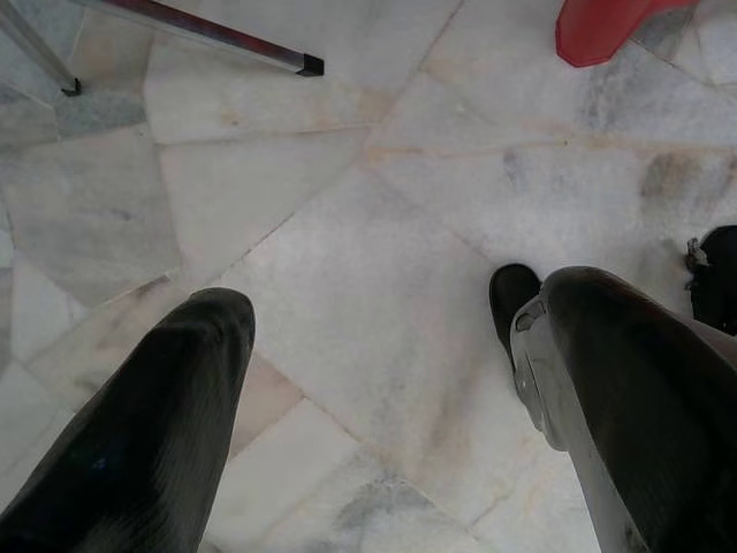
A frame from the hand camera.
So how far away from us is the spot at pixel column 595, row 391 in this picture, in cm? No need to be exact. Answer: That's 8 centimeters.
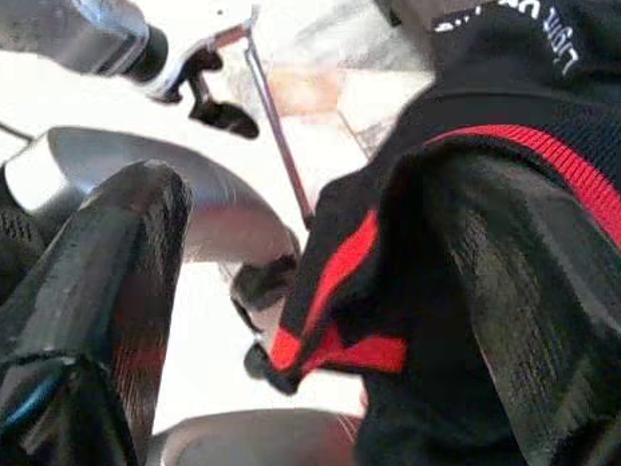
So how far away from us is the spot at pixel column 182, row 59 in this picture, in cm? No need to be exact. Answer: That's 43 centimeters.
